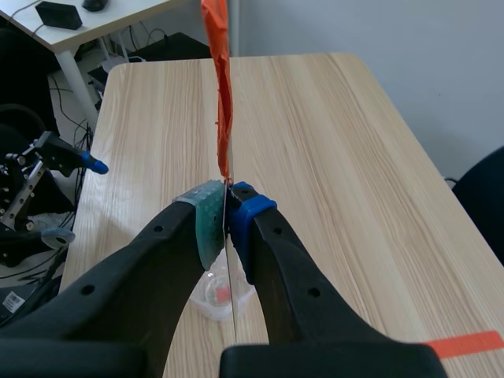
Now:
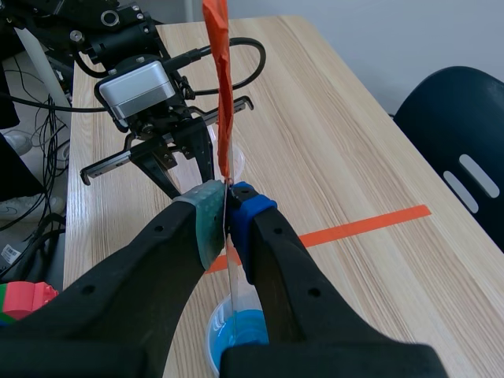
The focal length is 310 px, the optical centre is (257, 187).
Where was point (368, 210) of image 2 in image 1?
[418, 331]
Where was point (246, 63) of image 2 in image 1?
[285, 108]
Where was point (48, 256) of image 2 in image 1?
hidden
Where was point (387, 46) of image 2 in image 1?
[452, 90]
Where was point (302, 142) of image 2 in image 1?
[341, 220]
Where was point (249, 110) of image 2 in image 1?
[281, 170]
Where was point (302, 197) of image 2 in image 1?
hidden
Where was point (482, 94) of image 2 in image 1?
out of view
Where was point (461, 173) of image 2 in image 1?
out of view
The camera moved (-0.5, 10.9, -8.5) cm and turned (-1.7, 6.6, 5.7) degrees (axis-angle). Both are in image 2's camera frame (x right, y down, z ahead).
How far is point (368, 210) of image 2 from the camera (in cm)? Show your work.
In image 1: (418, 331)
Lens distortion: small
Without the rotation = (418, 331) rotated by (1.7, -6.6, -5.7) degrees = (385, 299)
Parallax in y = 299 − 210 = 89 px
Pixels from centre = 299 − 187 = 112 px
Depth = (focal length × move down − pixels from centre × move ahead) ÷ parallax = (310 × 10.9 − 112 × (-8.5)) ÷ 89 = (3379 − (-952)) ÷ 89 = 4331 ÷ 89 = 48.7 cm
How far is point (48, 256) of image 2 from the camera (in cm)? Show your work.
In image 1: hidden, so can't triangulate
Depth by eye ≈ 65.1 cm
